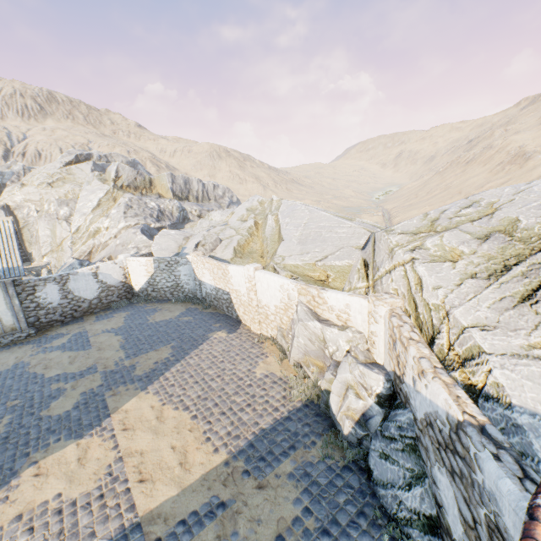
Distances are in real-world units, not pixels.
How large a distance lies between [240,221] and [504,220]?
18662 millimetres

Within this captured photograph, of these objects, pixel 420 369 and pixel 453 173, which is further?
pixel 453 173

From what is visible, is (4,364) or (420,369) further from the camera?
(4,364)

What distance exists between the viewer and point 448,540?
13.7 ft

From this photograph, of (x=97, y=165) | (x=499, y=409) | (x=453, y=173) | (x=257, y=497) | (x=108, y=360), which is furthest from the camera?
(x=453, y=173)

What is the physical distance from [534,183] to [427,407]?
32.5 ft

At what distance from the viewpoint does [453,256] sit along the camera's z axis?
7.79 m

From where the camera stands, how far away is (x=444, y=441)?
13.6ft

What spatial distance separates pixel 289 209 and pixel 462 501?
61.0 ft

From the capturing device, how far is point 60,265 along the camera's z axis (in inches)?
1337

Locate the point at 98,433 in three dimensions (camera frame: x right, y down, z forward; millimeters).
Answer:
(-5001, 4730, 7863)

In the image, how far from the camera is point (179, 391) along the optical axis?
30.5 ft

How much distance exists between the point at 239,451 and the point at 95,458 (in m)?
3.81

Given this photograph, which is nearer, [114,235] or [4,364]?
[4,364]

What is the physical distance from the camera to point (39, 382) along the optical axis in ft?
34.8

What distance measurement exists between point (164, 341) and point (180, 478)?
745 cm

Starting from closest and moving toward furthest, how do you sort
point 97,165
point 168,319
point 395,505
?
point 395,505 < point 168,319 < point 97,165

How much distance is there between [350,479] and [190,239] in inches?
752

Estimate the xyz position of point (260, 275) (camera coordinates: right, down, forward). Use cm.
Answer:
(-42, 24, 1173)

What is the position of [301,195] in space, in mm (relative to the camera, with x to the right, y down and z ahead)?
(8954, -21710, 78500)

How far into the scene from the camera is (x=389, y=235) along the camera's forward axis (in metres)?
9.52

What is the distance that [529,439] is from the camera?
12.7 feet

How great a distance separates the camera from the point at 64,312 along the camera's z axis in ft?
53.8
